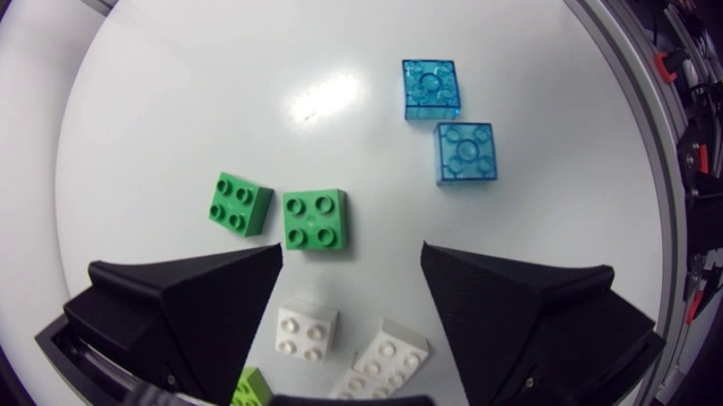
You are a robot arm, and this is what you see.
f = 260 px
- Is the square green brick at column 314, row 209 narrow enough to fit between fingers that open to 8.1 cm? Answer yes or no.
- yes
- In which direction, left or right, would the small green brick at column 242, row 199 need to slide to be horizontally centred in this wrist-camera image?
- right
